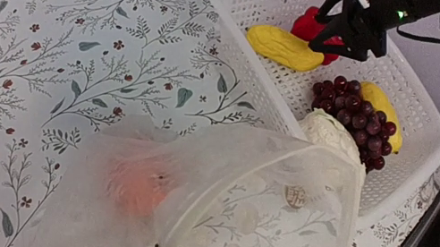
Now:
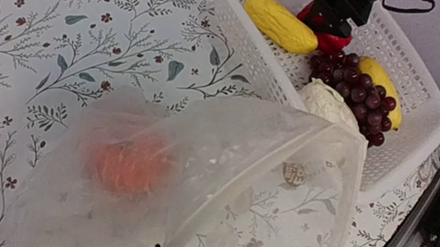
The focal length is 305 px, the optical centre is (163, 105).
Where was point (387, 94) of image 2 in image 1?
[388, 119]
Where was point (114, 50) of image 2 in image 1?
[125, 77]
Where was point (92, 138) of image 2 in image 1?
[104, 162]
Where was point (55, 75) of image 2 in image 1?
[69, 100]
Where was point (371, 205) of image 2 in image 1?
[372, 226]
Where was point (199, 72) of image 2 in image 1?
[207, 99]
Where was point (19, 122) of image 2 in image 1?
[34, 144]
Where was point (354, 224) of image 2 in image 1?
[354, 245]
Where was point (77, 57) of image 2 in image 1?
[90, 83]
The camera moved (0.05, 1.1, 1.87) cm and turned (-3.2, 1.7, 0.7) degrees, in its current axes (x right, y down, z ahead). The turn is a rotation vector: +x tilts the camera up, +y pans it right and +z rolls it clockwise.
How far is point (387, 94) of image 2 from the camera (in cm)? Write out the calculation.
In image 1: (388, 119)
Lens distortion: too large to triangulate
Depth ~ 34.1 cm
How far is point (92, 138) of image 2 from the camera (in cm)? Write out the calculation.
In image 1: (104, 162)
Lens distortion: small
Without the rotation = (104, 162) rotated by (3.2, -1.7, -0.7) degrees = (96, 146)
Shift in y = 146 - 138 = 8 px, too small to triangulate
Depth ~ 32.8 cm
